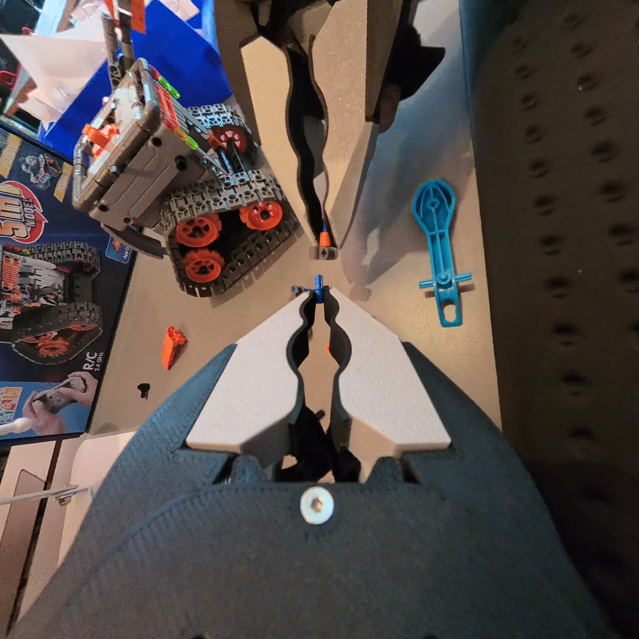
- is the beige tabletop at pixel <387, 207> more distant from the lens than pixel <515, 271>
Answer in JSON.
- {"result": true}
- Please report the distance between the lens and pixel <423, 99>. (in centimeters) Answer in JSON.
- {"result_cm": 20.5}
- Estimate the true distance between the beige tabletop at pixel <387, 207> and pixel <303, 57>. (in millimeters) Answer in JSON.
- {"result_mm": 101}
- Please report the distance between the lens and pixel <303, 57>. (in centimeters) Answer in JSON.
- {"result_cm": 13.3}
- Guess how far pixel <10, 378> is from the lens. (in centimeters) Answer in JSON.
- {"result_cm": 27.7}
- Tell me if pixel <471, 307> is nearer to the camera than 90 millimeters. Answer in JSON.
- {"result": false}
